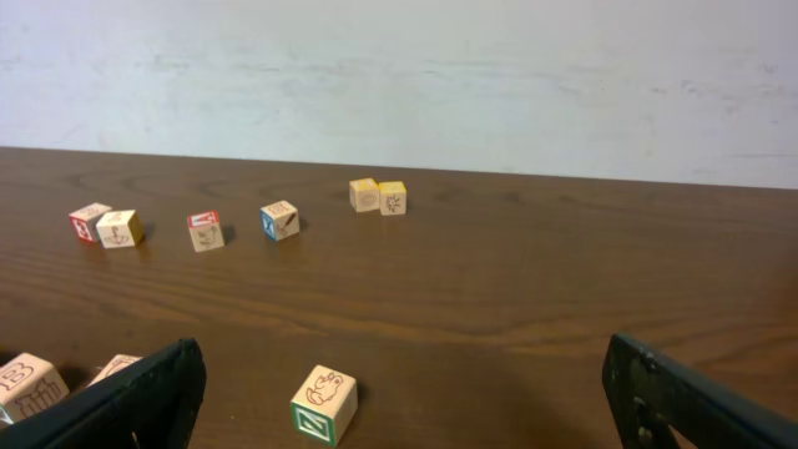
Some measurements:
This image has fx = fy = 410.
- fingertip move to the snail-printed block near (326, 398): 1.7 inches left, then 4.9 inches down, then 4.1 inches forward
- gripper lateral delta to the snail block near (364, 188): 1.5 inches left
